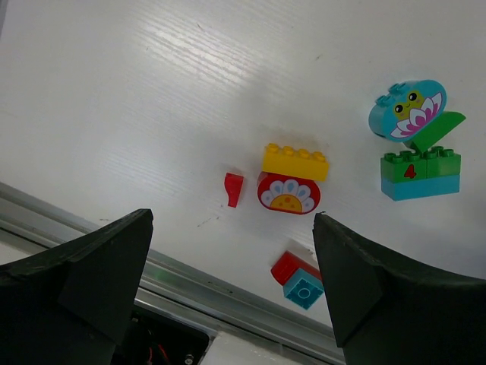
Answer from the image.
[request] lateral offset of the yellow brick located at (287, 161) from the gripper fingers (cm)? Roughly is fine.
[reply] right 5 centimetres
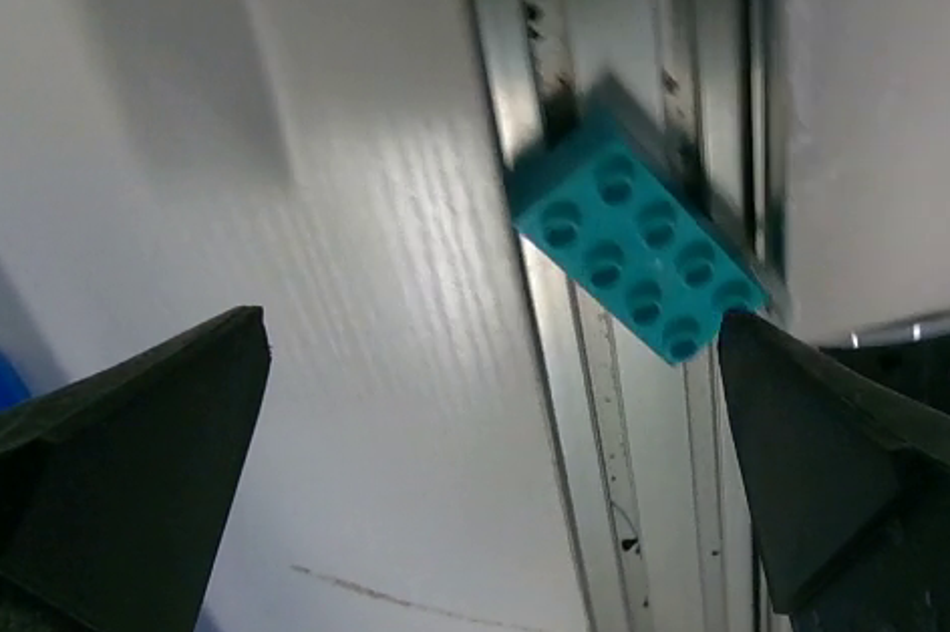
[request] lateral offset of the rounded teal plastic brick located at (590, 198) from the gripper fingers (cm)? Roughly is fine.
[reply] right 2 centimetres
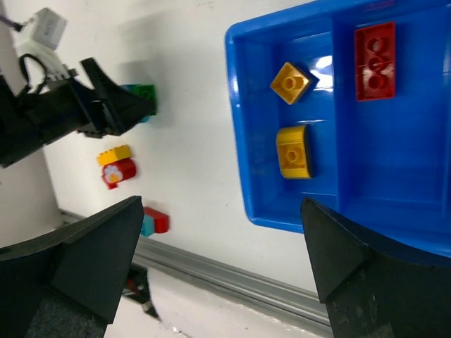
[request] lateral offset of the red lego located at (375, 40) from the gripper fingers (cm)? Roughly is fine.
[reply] right 13 centimetres
